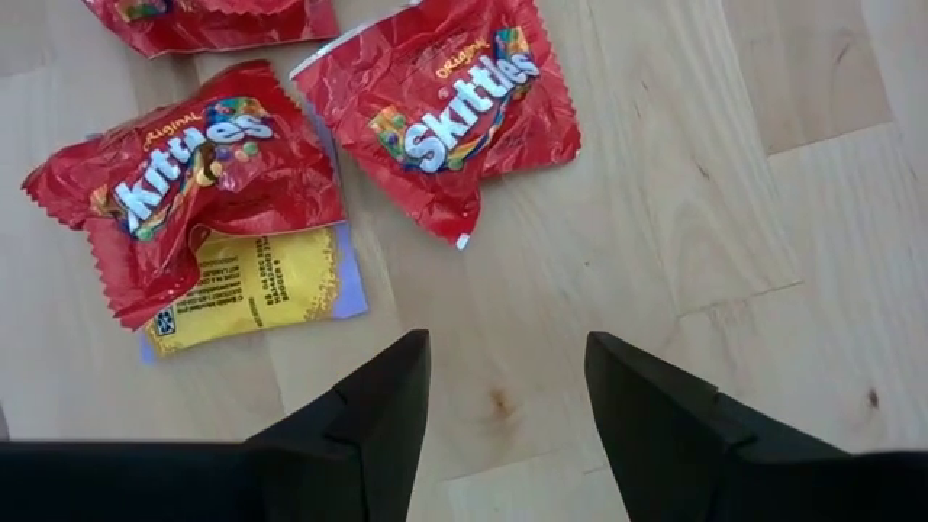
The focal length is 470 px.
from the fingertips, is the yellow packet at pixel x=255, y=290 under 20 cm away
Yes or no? Yes
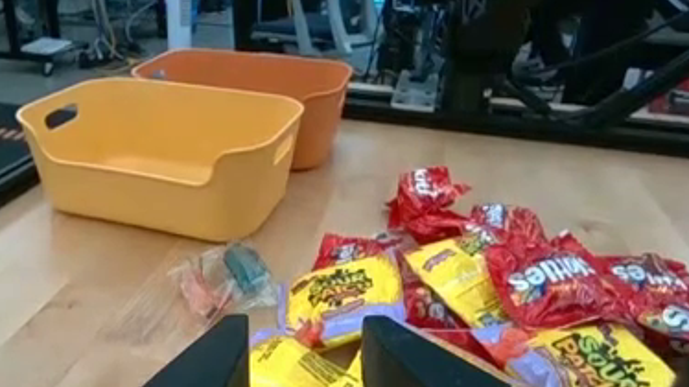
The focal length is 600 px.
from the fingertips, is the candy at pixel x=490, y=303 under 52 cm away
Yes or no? Yes
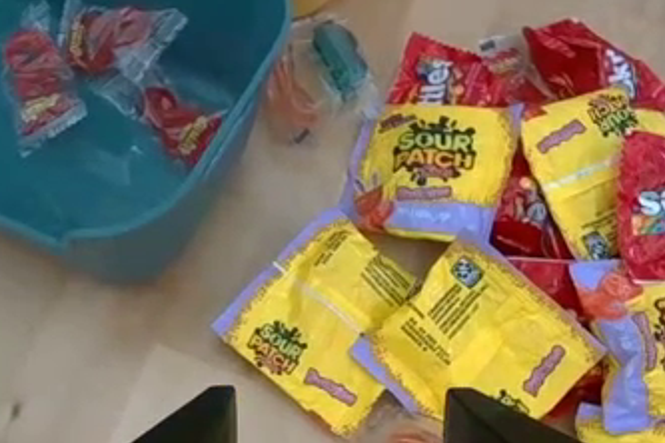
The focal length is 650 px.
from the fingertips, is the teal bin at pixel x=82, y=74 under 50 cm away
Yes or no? Yes
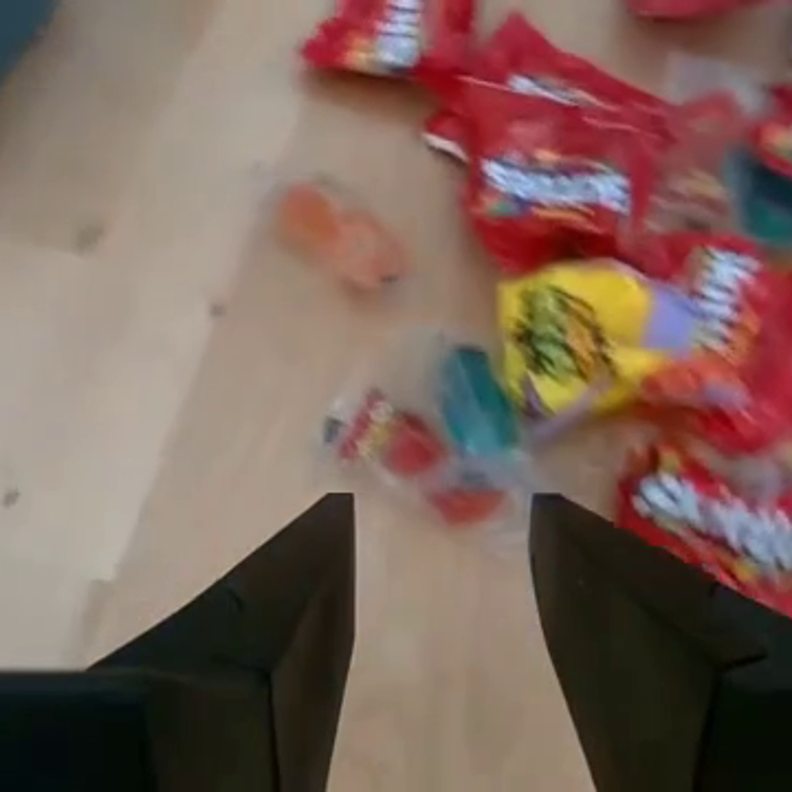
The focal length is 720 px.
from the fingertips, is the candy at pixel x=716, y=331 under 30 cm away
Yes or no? Yes
